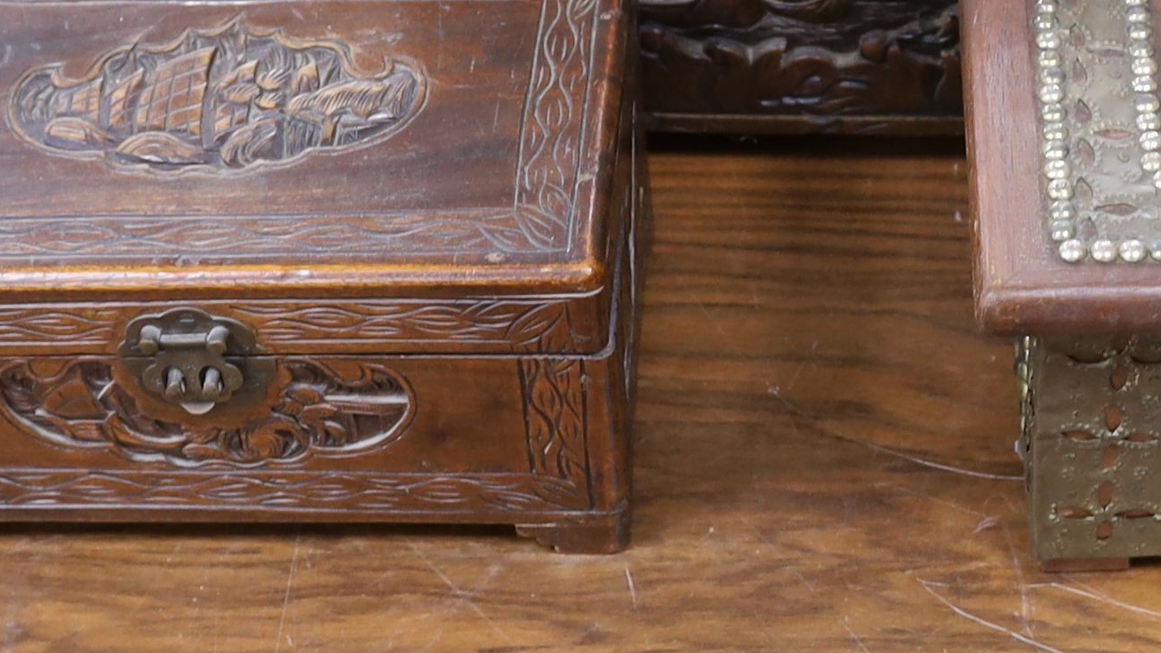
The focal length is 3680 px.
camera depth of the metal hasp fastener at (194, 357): 111.4 centimetres
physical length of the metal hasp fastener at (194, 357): 4.6 centimetres
